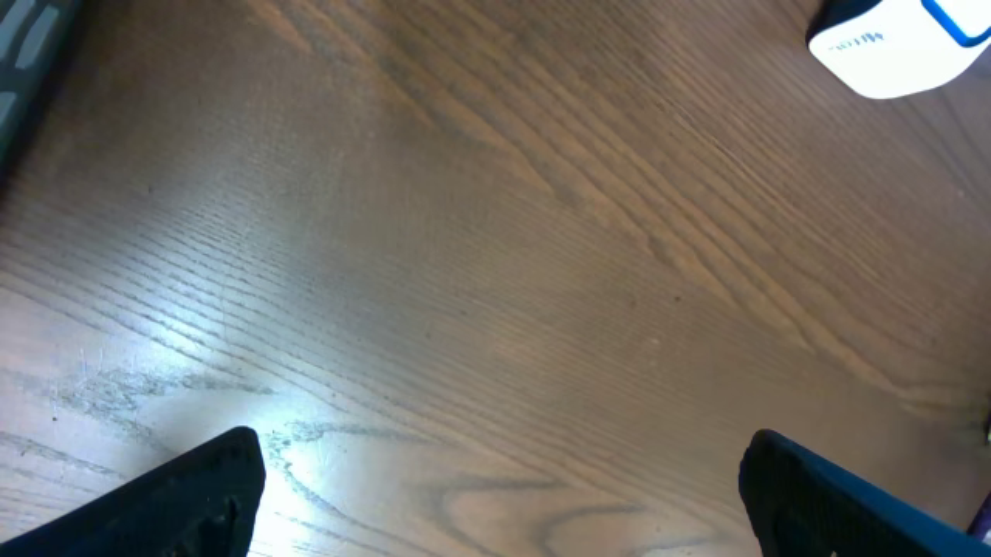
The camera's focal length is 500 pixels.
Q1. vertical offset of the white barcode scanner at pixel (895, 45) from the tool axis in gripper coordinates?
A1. Move 0.067 m up.

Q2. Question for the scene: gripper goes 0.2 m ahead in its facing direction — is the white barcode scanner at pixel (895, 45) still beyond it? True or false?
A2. true

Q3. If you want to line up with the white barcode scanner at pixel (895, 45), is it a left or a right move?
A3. My answer: right.

